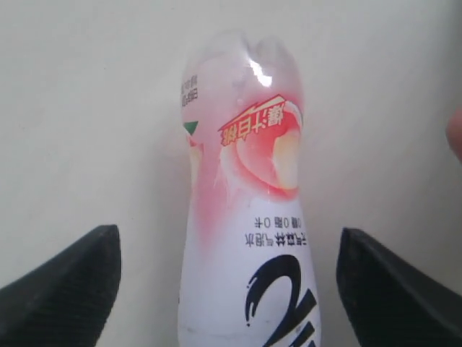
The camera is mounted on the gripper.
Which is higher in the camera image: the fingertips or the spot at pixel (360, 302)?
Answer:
The fingertips.
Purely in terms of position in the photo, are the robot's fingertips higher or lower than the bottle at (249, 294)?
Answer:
Higher.
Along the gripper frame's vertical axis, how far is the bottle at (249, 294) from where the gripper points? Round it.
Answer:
Down by 3 centimeters.
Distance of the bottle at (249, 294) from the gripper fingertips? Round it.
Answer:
Approximately 3 centimeters.
